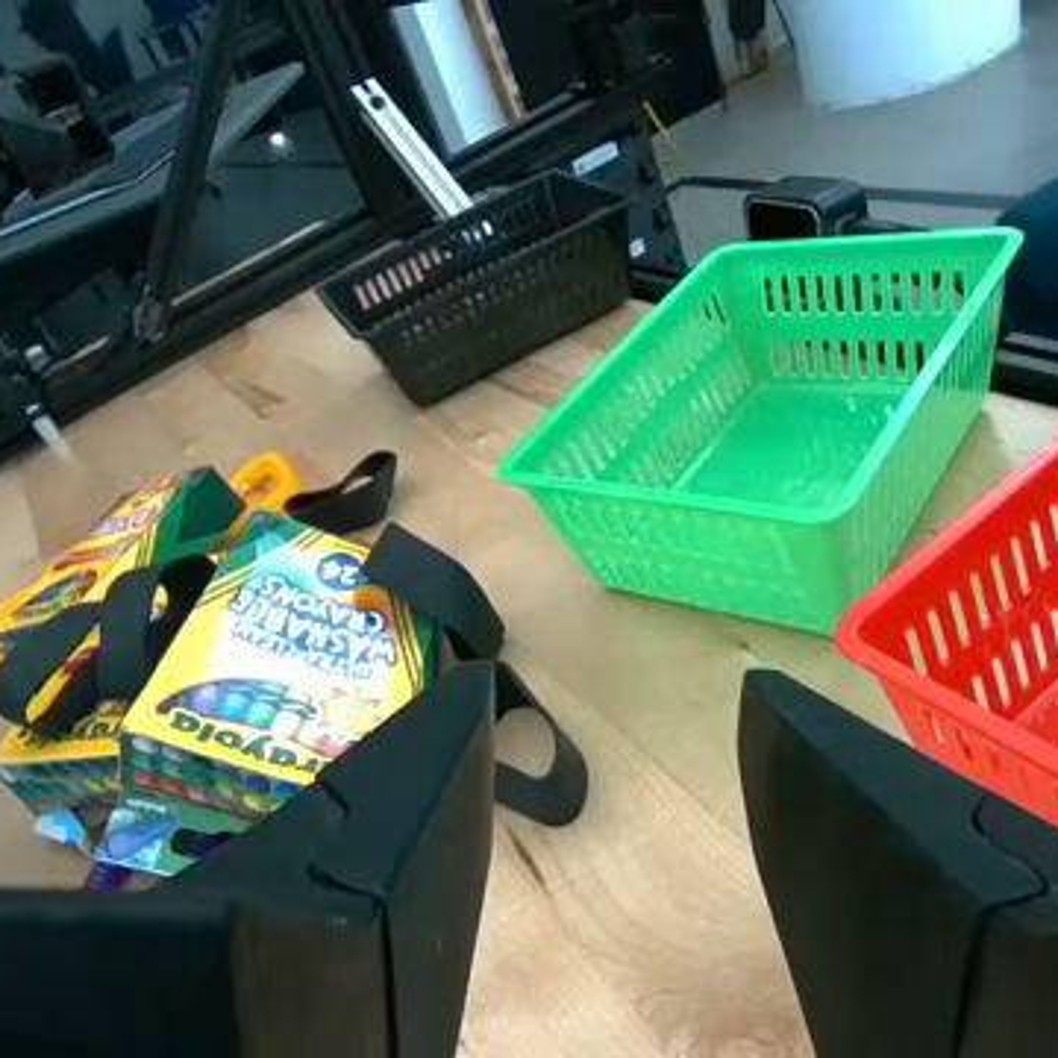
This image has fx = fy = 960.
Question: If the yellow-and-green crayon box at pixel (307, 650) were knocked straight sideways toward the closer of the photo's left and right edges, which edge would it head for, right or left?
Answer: Left.

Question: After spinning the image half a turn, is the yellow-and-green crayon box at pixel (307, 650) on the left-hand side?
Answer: No.

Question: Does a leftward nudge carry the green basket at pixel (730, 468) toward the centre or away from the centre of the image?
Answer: Toward the centre.

